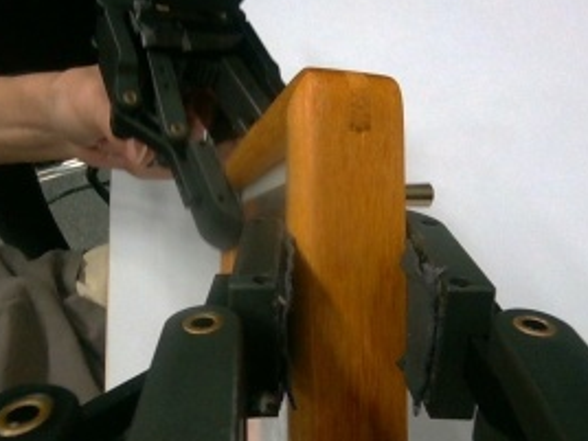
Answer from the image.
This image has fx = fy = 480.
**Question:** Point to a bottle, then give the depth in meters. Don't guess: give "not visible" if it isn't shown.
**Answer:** not visible

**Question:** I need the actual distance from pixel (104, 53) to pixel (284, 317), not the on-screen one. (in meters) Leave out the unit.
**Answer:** 0.176

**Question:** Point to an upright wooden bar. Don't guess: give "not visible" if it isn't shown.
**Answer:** (345, 163)

